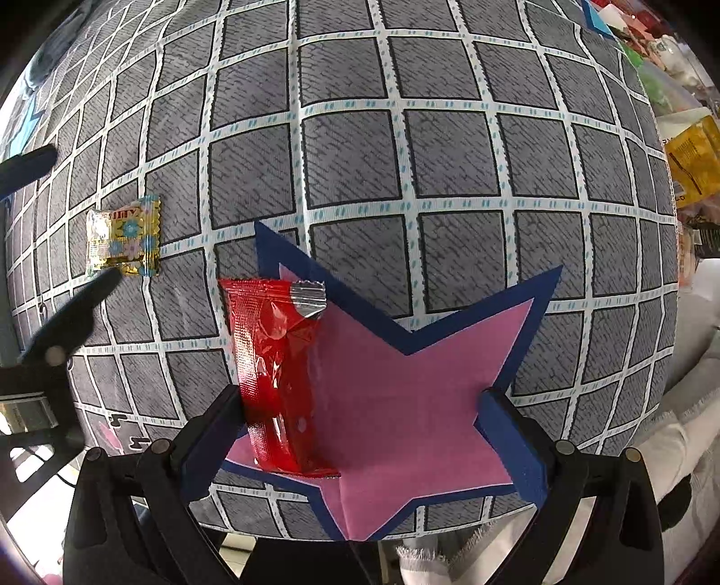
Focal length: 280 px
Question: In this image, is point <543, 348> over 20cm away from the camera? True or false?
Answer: False.

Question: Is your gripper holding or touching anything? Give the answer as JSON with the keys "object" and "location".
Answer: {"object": "red packet", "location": "between the fingers, against the left one"}

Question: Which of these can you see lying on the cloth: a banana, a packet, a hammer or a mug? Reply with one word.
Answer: Packet

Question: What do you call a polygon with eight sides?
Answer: A polygon with eight sides is called an octagon.

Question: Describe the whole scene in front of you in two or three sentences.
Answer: A grey cloth with a pale grid pattern and a large pink star edged in dark blue is spread out below me. A shiny red packet lies partly over the star, and a small gold packet with blue flower-like shapes lies off to the left. More colourful packaging is piled up at the upper right, and dark gripper parts show along the left and bottom edges.

